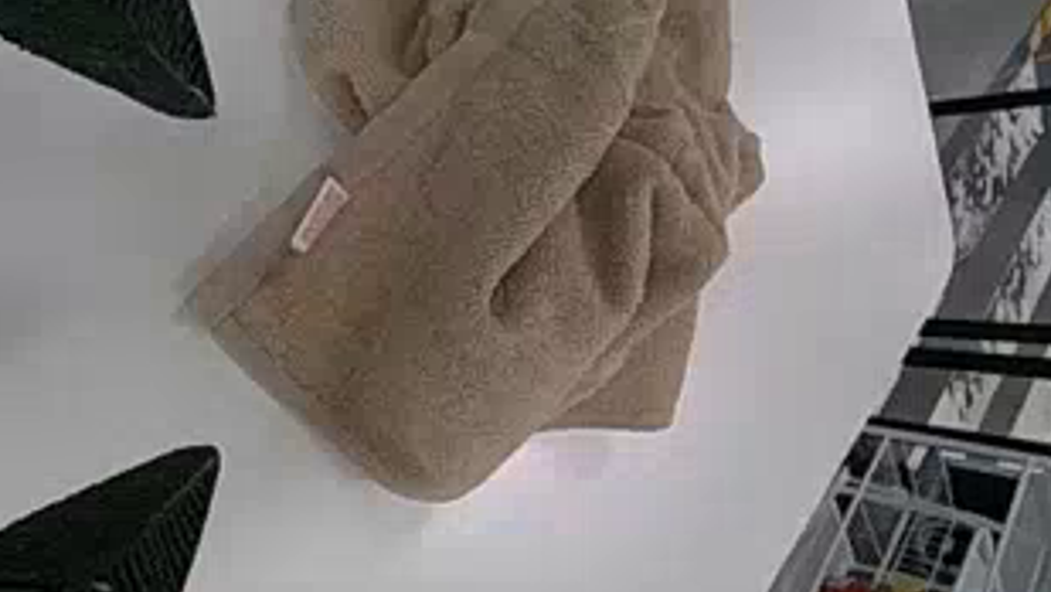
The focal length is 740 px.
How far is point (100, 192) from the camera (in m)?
0.23
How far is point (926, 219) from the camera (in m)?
0.67
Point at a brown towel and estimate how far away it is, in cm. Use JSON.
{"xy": [450, 304], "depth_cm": 23.8}
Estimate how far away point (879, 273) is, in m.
0.60
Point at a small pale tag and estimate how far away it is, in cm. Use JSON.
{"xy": [331, 199], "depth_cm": 26.2}
